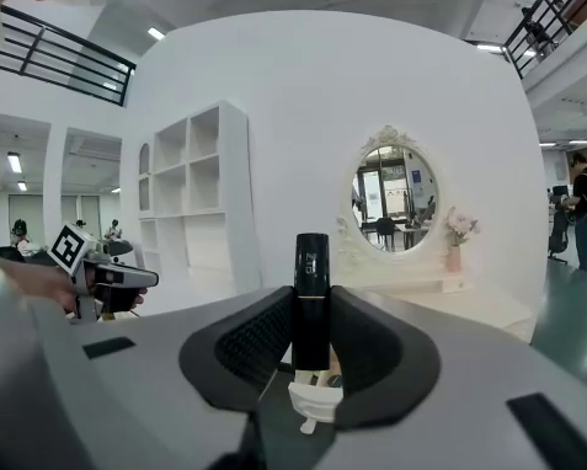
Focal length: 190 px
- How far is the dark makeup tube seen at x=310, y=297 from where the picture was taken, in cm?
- about 10.6 centimetres
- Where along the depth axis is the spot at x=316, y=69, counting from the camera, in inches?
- about 32.8 inches
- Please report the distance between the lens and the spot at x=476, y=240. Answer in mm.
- about 698 millimetres
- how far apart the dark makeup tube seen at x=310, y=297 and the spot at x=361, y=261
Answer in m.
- about 0.908 metres
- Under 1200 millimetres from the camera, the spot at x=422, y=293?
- yes
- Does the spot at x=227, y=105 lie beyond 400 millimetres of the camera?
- yes
